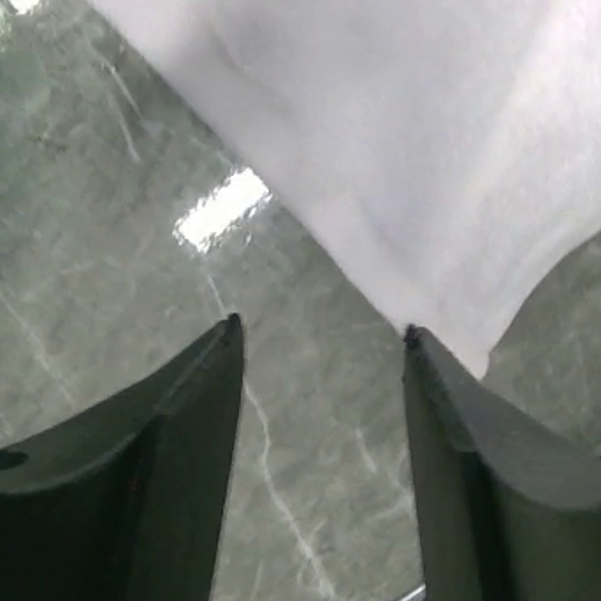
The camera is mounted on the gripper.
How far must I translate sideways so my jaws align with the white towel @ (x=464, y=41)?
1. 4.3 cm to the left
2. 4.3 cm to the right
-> 2. 4.3 cm to the right
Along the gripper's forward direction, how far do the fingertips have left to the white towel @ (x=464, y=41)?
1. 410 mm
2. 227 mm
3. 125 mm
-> 3. 125 mm
